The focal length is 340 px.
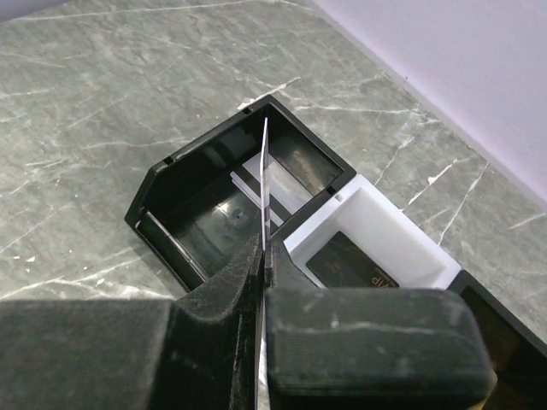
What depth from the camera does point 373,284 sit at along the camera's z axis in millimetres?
344

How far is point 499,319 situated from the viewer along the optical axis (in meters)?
0.281

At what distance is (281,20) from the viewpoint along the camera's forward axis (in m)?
0.507

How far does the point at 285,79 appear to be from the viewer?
454 mm

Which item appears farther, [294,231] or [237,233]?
[237,233]

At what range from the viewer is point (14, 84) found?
0.387m

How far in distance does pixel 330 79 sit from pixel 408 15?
0.131 m

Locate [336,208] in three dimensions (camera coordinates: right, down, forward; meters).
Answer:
(0.049, 0.005, 0.291)

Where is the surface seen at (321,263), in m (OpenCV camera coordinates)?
(0.043, 0.063, 0.346)

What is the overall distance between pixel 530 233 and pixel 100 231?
1.611ft

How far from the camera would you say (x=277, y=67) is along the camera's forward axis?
1.515 feet

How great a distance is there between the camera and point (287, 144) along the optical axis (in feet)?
1.158

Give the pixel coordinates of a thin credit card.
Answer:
(266, 184)

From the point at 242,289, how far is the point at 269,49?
17.94 inches

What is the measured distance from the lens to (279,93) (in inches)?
17.43

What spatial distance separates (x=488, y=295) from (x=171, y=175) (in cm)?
29.1

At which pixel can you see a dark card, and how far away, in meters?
(350, 269), 0.348 meters
